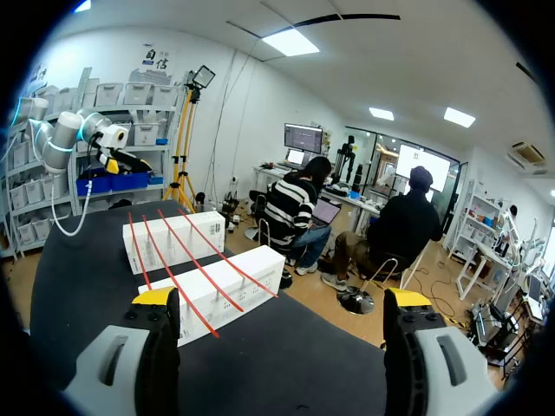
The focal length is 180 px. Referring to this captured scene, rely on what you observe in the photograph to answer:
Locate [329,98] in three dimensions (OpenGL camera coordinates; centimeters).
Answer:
(119.8, 285.9, -383.3)

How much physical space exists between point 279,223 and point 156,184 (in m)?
1.453

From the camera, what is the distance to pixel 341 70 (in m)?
2.261

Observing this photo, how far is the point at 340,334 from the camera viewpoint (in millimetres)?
305

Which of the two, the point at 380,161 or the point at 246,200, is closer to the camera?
the point at 246,200

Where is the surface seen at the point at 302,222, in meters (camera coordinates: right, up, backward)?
(0.128, -0.064, -1.164)

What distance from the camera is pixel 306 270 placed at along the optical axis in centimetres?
169.3

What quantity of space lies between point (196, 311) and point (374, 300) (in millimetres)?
1736

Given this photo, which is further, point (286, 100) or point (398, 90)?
point (286, 100)

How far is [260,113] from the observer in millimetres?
2937

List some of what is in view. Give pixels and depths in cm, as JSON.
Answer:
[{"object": "blocks", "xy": [212, 291], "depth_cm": 23.9}]

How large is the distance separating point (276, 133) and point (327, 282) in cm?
293.1

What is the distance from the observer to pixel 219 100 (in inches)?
89.24

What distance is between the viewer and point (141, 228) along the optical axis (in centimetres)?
33.1

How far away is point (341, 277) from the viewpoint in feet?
5.039

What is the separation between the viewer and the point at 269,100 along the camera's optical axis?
2941 millimetres

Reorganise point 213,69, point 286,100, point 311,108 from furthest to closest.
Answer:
1. point 311,108
2. point 286,100
3. point 213,69

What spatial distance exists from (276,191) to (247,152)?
82.99 inches
